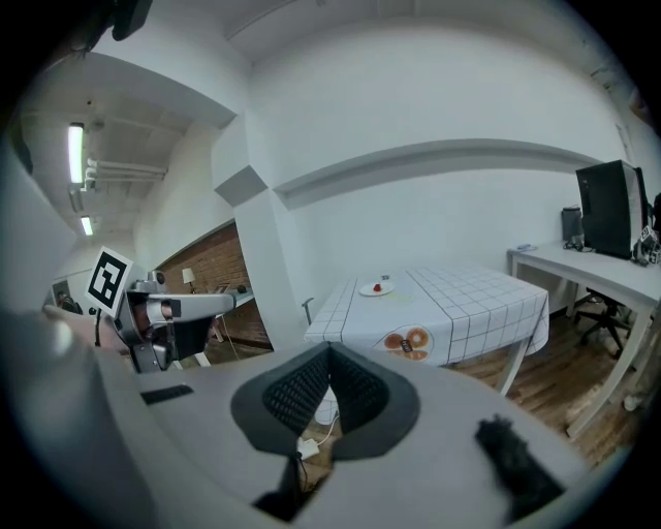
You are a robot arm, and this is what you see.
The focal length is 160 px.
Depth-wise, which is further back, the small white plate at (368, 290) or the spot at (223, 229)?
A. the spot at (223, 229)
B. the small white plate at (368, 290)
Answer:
A
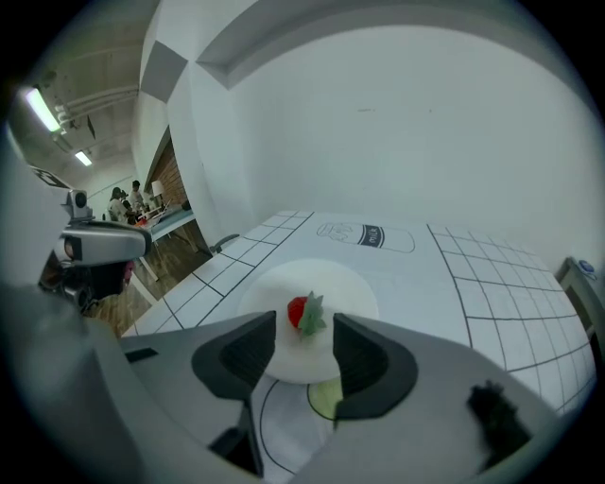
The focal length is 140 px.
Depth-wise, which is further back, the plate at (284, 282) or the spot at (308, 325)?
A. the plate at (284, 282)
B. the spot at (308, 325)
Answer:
A
